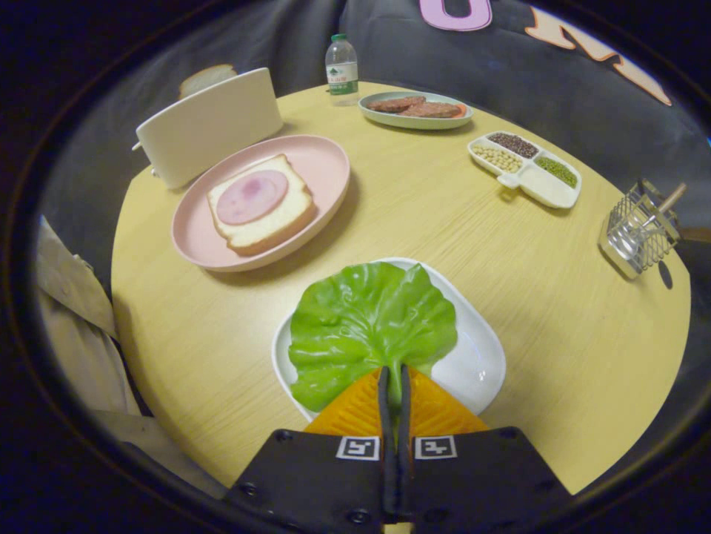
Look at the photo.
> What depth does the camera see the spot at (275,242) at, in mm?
It's 214 mm away.
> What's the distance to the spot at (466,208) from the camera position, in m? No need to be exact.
Its depth is about 0.24 m.
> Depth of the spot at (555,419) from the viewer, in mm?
It's roughly 113 mm from the lens.
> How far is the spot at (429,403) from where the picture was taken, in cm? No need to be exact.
I'd estimate 9 cm.
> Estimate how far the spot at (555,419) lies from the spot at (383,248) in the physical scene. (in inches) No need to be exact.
It's about 10 in.
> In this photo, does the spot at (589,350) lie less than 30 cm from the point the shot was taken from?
Yes
